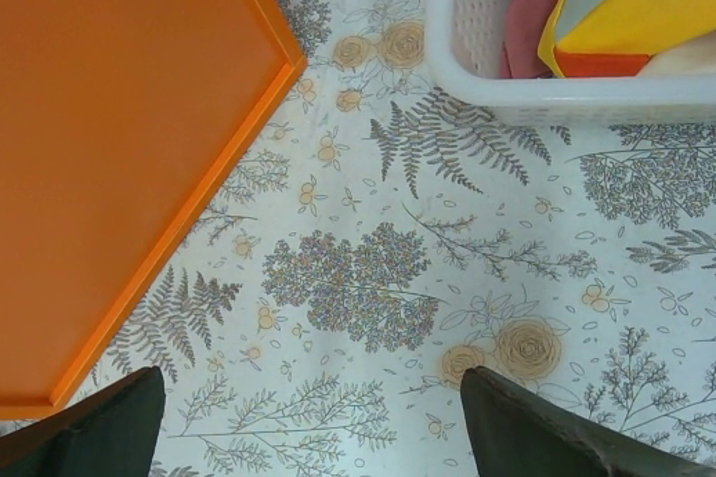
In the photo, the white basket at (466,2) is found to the right of the gripper.
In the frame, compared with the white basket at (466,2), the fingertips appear lower.
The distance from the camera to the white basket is 305mm.
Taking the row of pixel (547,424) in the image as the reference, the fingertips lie above it.
